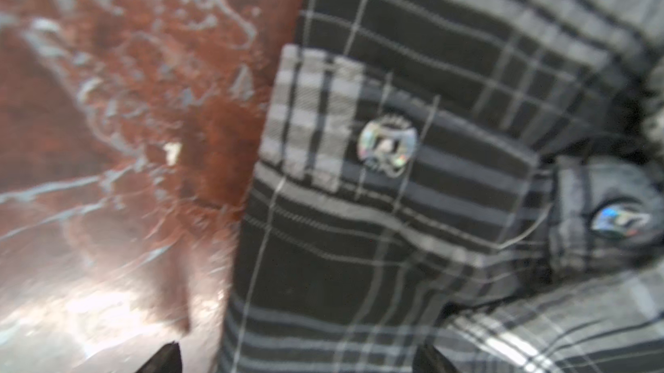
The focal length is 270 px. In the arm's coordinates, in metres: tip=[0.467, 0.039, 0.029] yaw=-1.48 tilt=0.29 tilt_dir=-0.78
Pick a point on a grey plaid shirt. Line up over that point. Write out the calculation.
Grey plaid shirt: pixel (455, 255)
Going straight down, the gripper lands at: (298, 355)
Error right in the picture ~ 0.040 m
Error up in the picture ~ 0.041 m
Picture right, in the arm's axes = (cos(yaw), sin(yaw)) = (cos(-1.48), sin(-1.48)) = (0.091, -0.996)
Picture up, in the arm's axes = (-sin(yaw), cos(yaw)) = (0.996, 0.091)
Move = error right * picture right + error up * picture up = 0.040 * (0.091, -0.996) + 0.041 * (0.996, 0.091) = (0.044, -0.036) m
New position = tip + move = (0.467, 0.039) + (0.044, -0.036) = (0.511, 0.003) m
Length of the move = sqrt(0.044**2 + (-0.036)**2) = 0.057 m
Lined up already (within 0.02 m)? 0.057 >= 0.02, so no
